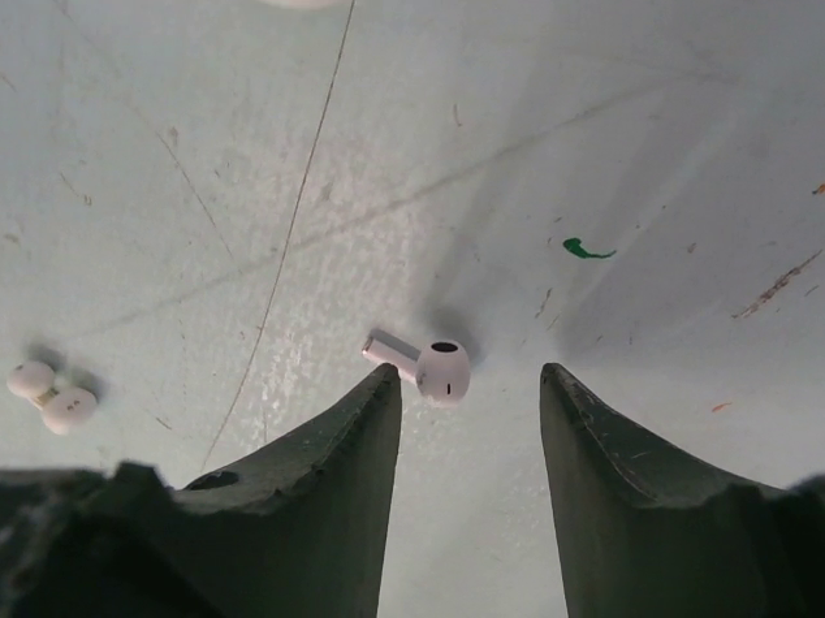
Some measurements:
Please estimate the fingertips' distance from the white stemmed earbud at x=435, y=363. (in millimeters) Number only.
9
